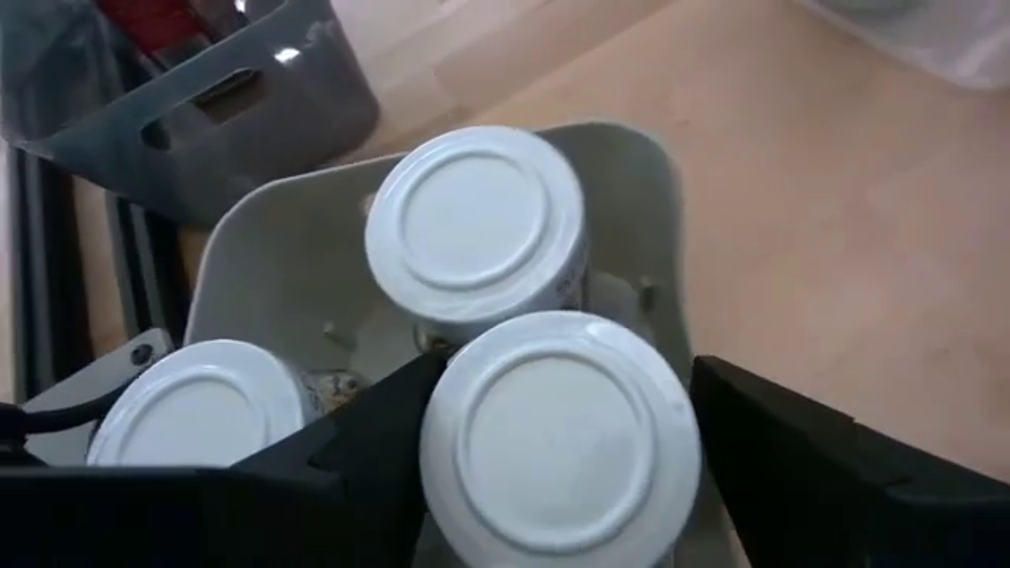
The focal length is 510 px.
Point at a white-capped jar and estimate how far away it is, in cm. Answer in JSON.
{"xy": [475, 229], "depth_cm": 9.4}
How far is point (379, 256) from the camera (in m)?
0.095
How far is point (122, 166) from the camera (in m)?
0.224
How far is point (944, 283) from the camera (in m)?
0.187
